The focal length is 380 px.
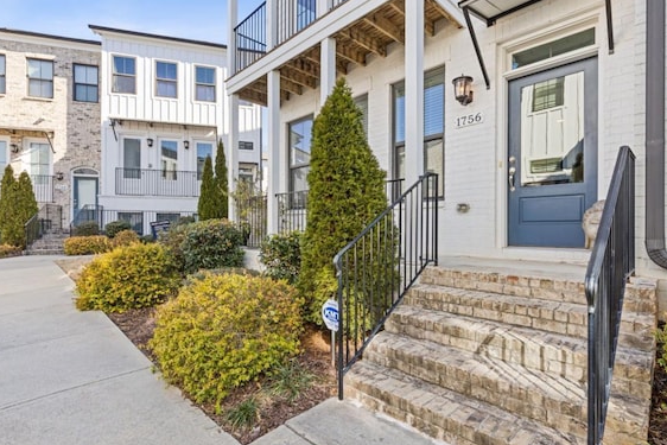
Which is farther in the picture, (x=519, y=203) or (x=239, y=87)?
(x=239, y=87)

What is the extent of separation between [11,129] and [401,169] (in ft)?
47.8

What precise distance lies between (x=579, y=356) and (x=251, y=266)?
4999 mm

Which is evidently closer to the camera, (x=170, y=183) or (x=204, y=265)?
(x=204, y=265)

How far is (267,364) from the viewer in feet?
9.28

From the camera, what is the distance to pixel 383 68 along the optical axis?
5907 mm

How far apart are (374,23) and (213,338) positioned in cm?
432

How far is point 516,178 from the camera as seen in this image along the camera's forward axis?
452 cm

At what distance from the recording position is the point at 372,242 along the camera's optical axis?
10.4 ft

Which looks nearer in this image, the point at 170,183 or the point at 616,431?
the point at 616,431

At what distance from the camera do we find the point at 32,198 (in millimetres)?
11729

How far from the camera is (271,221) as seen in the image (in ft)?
20.3

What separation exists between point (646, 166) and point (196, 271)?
558 cm

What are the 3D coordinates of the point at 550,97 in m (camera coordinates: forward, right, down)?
(4.31, 2.43, -1.40)

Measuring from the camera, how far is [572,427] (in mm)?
1925

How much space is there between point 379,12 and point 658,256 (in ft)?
13.1

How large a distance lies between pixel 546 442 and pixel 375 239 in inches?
75.4

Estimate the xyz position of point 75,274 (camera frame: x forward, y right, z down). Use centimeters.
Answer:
(719, -502, 102)

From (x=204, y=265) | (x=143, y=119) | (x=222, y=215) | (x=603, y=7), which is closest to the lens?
(x=603, y=7)

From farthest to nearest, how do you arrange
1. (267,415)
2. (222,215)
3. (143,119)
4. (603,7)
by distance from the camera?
(143,119) > (222,215) > (603,7) > (267,415)

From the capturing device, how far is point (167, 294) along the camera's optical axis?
208 inches

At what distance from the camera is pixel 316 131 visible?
11.6 feet

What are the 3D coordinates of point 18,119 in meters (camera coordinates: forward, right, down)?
(13.15, -11.08, -3.62)
